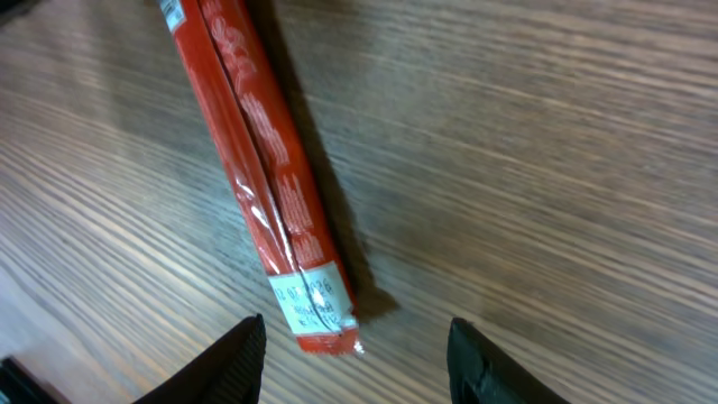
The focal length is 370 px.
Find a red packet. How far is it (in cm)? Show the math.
Position in the image: (242, 106)
Edge pixels: (232, 186), (305, 157)
Apparent span = √((305 − 232)² + (186 − 157)²) = 79 px
True span ≈ 2.4 cm
Depth = focal length × true span / apparent span = 370 × 2.4 / 79 = 11.2 cm
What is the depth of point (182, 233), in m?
0.155
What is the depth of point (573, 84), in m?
0.078
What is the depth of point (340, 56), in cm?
10.0
